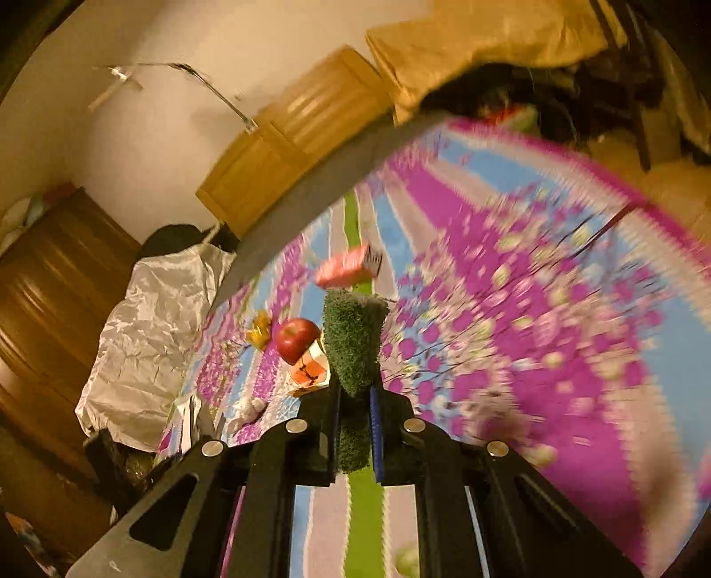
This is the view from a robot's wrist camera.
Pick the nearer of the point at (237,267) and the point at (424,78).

The point at (424,78)

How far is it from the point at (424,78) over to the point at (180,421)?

~1585 mm

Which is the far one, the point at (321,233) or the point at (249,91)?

The point at (249,91)

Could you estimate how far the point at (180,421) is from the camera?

~700 mm

